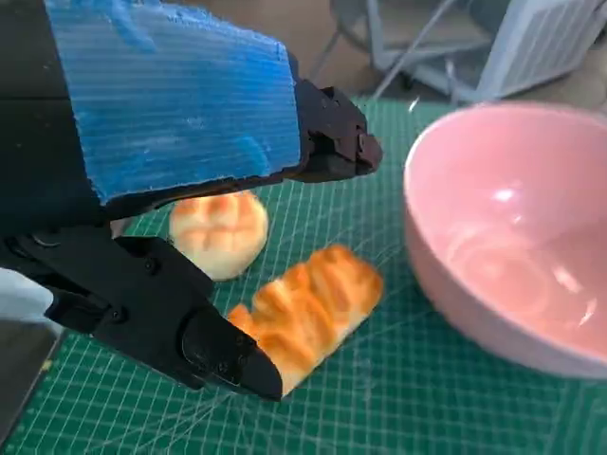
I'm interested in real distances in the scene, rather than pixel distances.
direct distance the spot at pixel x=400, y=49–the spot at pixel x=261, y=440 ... 45 inches
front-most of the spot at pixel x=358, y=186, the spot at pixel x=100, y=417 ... the spot at pixel x=100, y=417
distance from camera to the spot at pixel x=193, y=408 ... 9 inches
